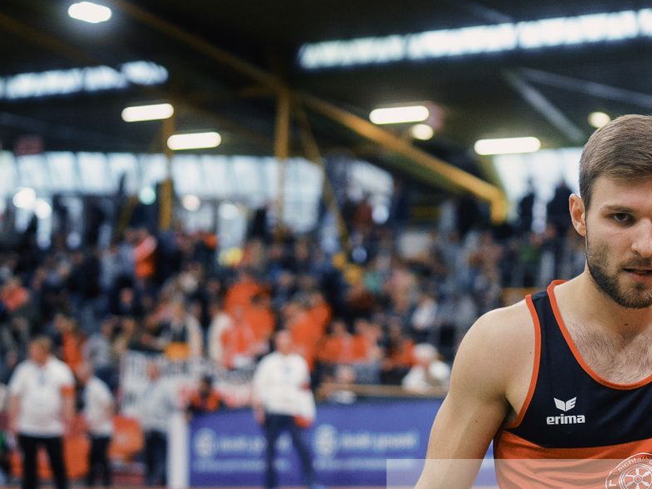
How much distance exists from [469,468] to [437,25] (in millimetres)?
23889

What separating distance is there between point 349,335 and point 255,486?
290cm

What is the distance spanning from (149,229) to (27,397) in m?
13.6

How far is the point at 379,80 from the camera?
28.5m

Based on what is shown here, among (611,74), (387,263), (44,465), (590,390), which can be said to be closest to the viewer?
(590,390)

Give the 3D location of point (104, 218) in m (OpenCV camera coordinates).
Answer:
(-4.63, -0.54, 28.94)

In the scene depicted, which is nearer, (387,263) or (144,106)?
(387,263)

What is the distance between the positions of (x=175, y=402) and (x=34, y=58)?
14243mm

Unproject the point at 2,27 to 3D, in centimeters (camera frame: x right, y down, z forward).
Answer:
(-639, -428, 2761)

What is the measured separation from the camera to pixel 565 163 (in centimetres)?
3900

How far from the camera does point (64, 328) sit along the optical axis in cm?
1905

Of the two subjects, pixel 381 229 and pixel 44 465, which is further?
pixel 381 229

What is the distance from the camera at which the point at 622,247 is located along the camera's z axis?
255 cm

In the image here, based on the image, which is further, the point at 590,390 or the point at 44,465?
the point at 44,465

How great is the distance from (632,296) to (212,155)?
125ft

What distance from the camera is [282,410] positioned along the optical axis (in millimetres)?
15592

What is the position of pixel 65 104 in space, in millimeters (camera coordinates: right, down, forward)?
(-5903, -3157, 31552)

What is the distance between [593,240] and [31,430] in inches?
489

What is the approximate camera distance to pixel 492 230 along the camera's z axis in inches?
1010

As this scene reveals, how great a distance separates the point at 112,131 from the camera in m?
37.7

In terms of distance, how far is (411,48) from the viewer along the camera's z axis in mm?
27039

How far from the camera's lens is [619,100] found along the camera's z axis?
103 ft

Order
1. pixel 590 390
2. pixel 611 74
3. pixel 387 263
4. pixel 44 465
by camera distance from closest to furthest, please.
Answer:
1. pixel 590 390
2. pixel 44 465
3. pixel 387 263
4. pixel 611 74
